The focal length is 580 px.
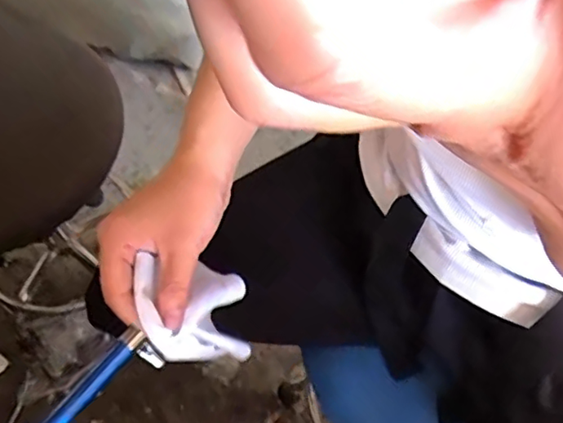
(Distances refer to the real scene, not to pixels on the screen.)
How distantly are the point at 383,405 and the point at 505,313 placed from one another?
0.570ft

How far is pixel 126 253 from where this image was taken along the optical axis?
1.207 feet

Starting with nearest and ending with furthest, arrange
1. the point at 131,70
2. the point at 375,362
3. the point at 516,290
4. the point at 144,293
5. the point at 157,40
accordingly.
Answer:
the point at 144,293 → the point at 516,290 → the point at 375,362 → the point at 157,40 → the point at 131,70

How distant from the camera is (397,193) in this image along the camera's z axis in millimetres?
470

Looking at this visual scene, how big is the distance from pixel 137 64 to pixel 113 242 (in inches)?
39.18

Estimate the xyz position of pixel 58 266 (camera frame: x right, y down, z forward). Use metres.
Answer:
(-0.396, 0.098, 1.032)

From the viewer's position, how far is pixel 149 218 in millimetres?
368

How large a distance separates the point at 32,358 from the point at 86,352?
99mm

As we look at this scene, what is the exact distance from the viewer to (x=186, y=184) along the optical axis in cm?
38.2

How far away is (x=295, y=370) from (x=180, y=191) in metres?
0.72

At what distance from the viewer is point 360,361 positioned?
1.858ft

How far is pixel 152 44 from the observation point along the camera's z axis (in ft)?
3.76

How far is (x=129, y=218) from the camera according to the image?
14.39 inches

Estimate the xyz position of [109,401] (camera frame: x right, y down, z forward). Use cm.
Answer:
(-28.8, 31.8, 97.6)

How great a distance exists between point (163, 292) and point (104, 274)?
0.04m

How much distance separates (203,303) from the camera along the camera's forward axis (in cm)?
39.6

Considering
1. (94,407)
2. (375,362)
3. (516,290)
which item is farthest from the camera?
(94,407)

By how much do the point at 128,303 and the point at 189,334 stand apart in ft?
0.16

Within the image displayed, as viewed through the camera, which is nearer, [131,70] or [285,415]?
[285,415]

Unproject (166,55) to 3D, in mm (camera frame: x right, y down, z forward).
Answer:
(-229, -310, 1154)

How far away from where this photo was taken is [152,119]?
122.4 cm

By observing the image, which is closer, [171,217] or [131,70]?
[171,217]
